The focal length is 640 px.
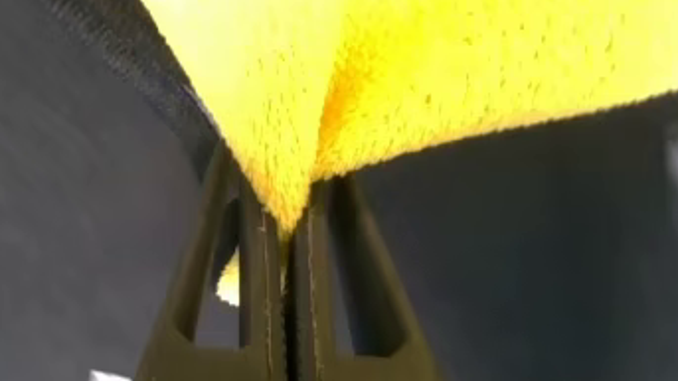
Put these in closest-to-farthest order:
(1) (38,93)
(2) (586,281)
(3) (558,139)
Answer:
(1) (38,93)
(3) (558,139)
(2) (586,281)

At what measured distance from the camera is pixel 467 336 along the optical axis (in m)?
0.189

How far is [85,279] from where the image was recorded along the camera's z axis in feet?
0.539

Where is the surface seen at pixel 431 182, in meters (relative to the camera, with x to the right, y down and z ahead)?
(0.022, -0.002, 0.162)

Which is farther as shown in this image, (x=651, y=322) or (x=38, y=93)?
(x=651, y=322)

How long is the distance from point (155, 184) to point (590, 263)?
0.375ft

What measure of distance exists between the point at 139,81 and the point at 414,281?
8.9 cm

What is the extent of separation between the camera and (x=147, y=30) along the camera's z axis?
0.134m

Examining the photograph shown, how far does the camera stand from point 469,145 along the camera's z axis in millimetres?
157

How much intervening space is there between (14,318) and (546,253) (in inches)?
5.75

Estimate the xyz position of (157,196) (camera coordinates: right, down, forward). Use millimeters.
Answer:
(-45, 1, 154)

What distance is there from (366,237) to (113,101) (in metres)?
0.069

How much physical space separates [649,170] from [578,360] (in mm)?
62

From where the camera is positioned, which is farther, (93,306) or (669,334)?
(669,334)

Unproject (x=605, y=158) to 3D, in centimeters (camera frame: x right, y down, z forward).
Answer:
(6.1, -0.7, 16.4)

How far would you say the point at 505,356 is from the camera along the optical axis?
195 mm

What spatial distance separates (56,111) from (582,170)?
125mm

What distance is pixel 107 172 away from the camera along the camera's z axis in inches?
5.86

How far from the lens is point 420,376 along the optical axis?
0.297 feet

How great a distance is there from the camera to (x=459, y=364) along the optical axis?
0.639 feet

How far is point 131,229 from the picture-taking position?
158 mm

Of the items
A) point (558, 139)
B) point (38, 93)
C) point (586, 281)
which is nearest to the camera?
point (38, 93)

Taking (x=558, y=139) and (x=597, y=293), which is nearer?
(x=558, y=139)
